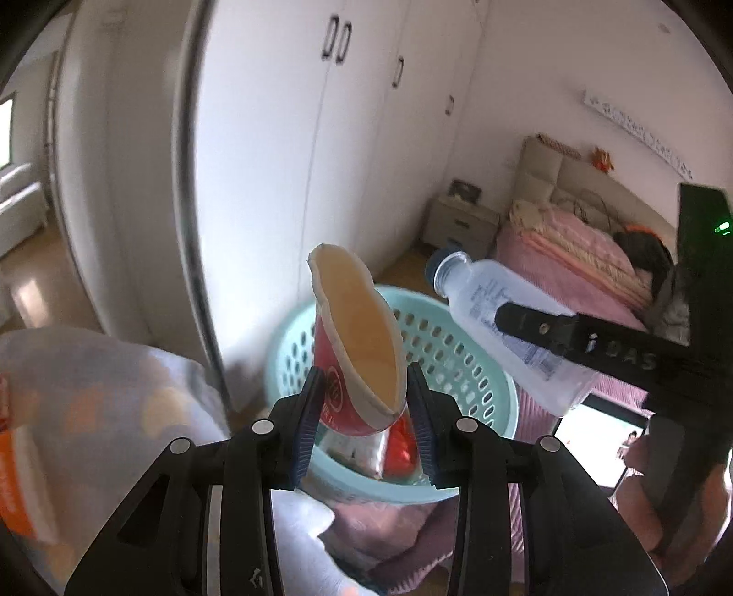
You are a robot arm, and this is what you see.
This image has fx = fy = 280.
**Question:** Find the real distance, not the image one, between the point at (320, 143) and the point at (280, 267). Round it. Spell it out.
**Answer:** thirty-five centimetres

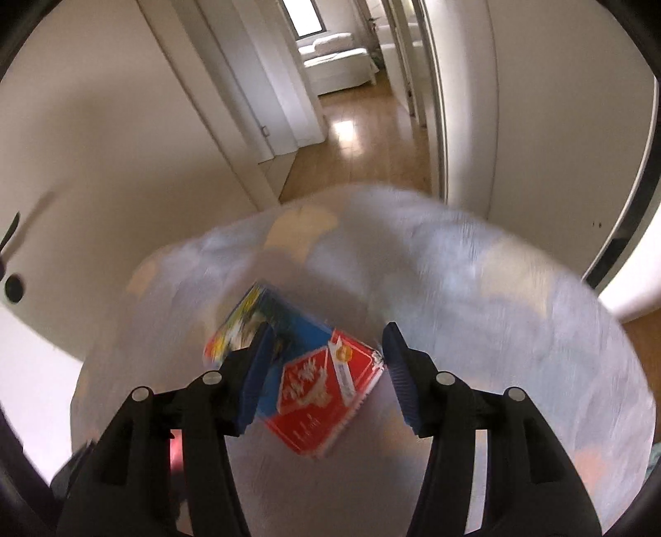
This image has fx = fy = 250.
**Question:** Find the real distance, not the image one, between the point at (222, 185) and the point at (275, 352). Round it. Spell it out.
**Answer:** ninety centimetres

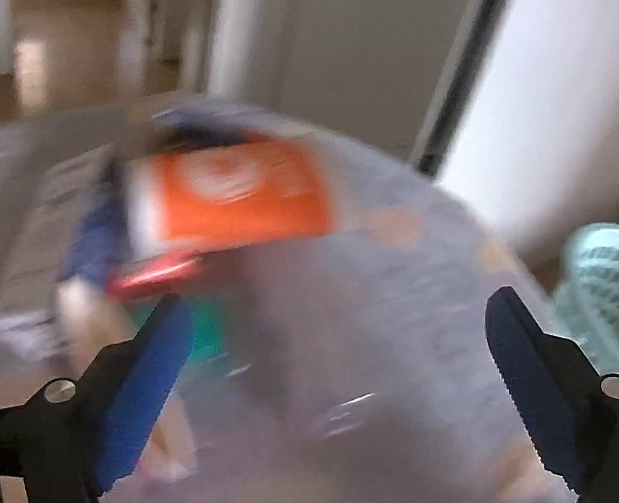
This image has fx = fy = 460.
**Question:** Find the real distance, not the image one, between the point at (165, 45) and the point at (3, 354). Round it. Spell it out.
**Answer:** two hundred twenty-eight centimetres

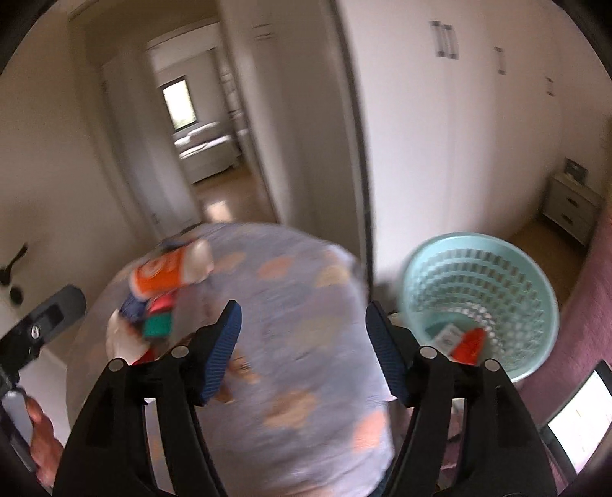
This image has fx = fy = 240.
**Question:** Find the real distance, not the image one, between the point at (466, 235) and the point at (324, 157). Round it. Spell it out.
**Answer:** sixty centimetres

